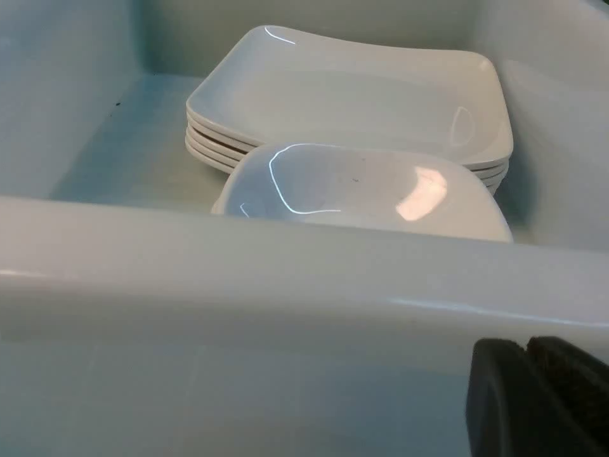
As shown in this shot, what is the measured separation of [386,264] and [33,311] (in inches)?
3.08

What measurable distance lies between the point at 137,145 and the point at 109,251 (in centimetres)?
35.3

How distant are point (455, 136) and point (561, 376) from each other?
337mm

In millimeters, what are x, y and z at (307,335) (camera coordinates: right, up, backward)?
(1, -23, -124)

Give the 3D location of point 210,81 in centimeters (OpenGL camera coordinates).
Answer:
(-7.0, 11.0, -43.0)

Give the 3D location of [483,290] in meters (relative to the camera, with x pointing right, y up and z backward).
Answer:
(0.039, -0.014, -0.125)

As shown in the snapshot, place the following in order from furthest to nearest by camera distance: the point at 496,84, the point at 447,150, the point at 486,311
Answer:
the point at 496,84, the point at 447,150, the point at 486,311

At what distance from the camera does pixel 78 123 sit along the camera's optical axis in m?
0.435

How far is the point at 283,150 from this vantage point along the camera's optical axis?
27.6cm

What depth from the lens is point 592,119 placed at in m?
0.349

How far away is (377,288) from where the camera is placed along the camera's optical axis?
0.124 m

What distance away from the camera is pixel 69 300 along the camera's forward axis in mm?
122

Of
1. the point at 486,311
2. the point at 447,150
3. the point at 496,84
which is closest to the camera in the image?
the point at 486,311

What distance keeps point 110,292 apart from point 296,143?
17.3 centimetres

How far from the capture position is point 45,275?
0.121m

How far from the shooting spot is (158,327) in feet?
0.411

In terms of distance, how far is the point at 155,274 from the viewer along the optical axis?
123mm

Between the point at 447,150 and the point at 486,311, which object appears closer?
the point at 486,311

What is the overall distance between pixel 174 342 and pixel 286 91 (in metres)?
0.355

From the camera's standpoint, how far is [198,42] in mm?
568

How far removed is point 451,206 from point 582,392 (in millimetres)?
177

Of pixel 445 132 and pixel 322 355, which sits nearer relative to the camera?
pixel 322 355

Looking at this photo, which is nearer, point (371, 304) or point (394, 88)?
point (371, 304)
